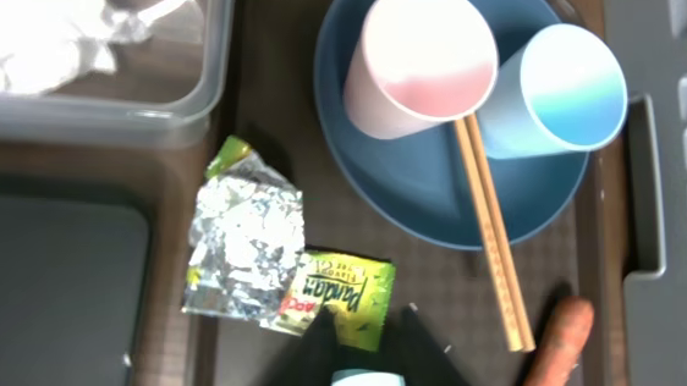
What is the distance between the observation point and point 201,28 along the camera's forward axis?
259 millimetres

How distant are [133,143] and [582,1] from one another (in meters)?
0.394

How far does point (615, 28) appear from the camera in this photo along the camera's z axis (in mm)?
347

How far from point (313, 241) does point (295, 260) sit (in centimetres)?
2.3

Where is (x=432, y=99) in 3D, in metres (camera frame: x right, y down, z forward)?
(0.052, -0.055, 0.229)

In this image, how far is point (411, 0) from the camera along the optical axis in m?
0.204

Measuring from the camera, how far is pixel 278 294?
9.58 inches

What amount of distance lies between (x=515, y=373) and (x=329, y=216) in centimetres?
18.0

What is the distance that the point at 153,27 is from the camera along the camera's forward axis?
0.252m

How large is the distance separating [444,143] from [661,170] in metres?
0.181

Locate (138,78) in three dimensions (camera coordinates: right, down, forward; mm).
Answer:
(-125, -70, 247)

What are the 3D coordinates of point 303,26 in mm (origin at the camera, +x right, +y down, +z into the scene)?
(-28, -118, 278)

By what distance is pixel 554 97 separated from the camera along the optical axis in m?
0.254

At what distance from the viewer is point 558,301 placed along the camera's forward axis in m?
0.304

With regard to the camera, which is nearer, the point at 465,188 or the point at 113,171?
the point at 113,171

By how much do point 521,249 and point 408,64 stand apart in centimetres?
16.9

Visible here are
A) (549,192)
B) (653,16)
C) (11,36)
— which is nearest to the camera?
(11,36)

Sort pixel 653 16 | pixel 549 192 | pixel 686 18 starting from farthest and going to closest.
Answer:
1. pixel 653 16
2. pixel 686 18
3. pixel 549 192

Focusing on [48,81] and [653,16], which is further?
[653,16]

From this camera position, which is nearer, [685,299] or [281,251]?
[281,251]

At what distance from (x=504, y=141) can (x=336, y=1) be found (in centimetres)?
13.6

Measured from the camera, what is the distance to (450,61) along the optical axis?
0.729ft

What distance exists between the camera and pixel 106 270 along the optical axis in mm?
231
